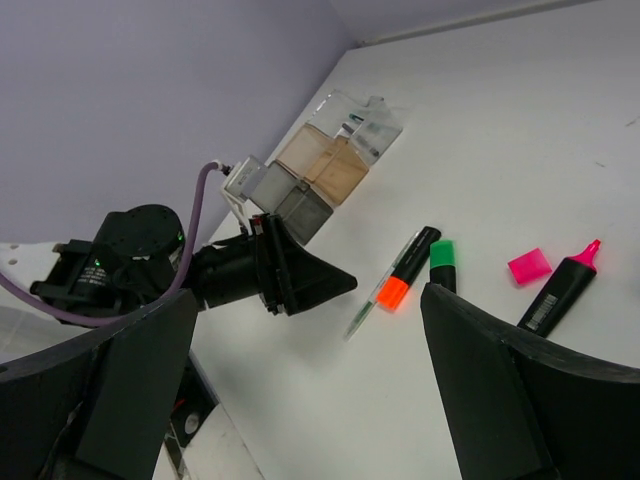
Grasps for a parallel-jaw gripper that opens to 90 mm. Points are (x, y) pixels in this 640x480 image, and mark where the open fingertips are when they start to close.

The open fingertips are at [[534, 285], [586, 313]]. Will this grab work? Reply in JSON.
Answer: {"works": true}

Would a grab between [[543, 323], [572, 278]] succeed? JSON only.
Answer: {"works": false, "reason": "too_narrow"}

